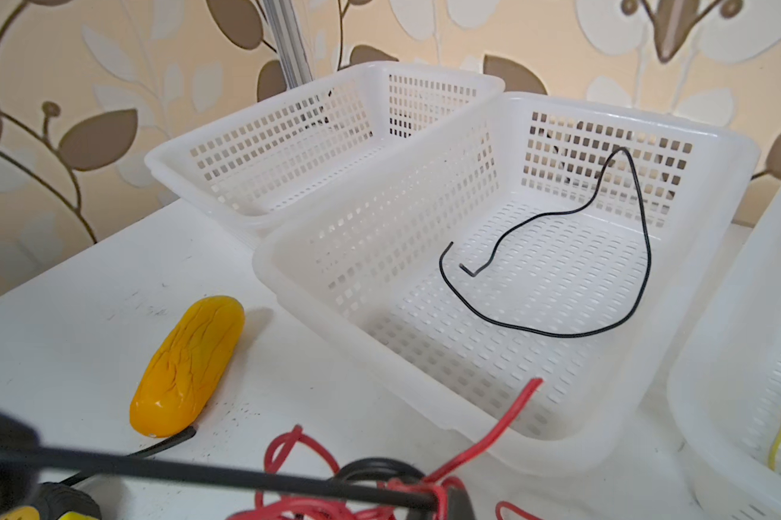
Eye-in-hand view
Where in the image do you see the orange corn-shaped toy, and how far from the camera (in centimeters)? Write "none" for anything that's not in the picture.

(x=191, y=363), 31.1 centimeters

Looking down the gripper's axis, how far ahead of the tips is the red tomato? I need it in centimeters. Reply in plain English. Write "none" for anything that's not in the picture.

none

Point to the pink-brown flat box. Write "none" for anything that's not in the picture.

none

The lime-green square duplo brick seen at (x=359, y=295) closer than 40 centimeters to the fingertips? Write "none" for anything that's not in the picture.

none

